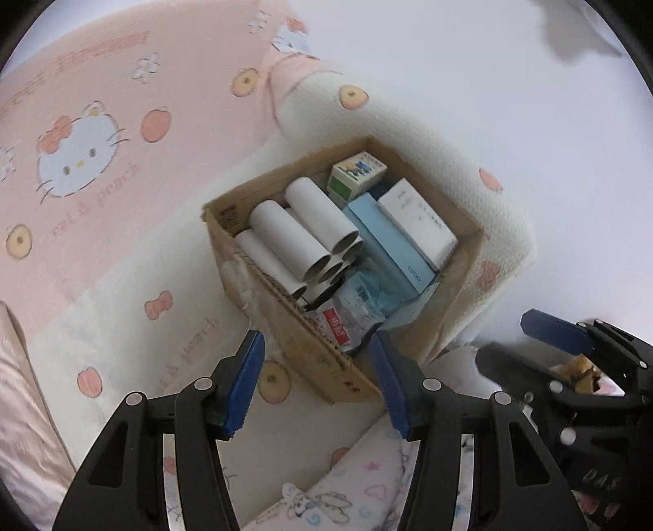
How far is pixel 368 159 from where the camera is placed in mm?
364

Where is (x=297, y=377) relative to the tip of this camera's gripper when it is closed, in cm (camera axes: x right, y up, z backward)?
(-3.9, -13.4, -24.8)

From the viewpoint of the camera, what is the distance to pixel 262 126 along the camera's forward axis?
1.305 ft

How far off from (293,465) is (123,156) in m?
0.59

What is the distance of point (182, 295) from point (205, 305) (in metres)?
0.05

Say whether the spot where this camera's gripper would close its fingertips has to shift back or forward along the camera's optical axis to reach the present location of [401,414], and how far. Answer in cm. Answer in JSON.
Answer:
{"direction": "back", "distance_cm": 6.1}

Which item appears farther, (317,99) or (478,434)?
(317,99)

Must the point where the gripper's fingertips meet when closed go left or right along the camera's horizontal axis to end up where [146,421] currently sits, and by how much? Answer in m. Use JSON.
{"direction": "left", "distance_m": 0.057}

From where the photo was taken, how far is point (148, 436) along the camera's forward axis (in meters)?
0.05

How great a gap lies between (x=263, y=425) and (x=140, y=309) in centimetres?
29.6

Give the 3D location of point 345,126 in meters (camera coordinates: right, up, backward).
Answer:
(0.039, 0.243, -0.367)

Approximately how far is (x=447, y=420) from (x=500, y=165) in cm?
44.2

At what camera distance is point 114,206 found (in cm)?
29.9

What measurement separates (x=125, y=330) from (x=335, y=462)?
41.7 centimetres

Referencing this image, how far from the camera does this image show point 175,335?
1.295 ft

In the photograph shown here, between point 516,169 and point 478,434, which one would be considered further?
point 516,169

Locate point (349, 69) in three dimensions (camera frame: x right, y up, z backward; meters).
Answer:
(0.048, 0.352, -0.330)

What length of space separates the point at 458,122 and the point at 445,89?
0.225 ft

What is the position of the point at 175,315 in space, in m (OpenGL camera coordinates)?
(-0.272, -0.080, -0.404)

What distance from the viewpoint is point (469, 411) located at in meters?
0.06

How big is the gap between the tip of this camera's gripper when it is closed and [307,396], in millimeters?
289

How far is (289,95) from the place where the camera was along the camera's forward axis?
357mm

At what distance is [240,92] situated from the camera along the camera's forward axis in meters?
0.37

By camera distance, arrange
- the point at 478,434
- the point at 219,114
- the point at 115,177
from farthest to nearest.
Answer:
the point at 219,114, the point at 115,177, the point at 478,434

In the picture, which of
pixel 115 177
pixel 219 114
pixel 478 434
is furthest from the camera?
pixel 219 114

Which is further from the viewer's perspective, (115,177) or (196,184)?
(196,184)

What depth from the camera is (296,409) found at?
36.0 cm
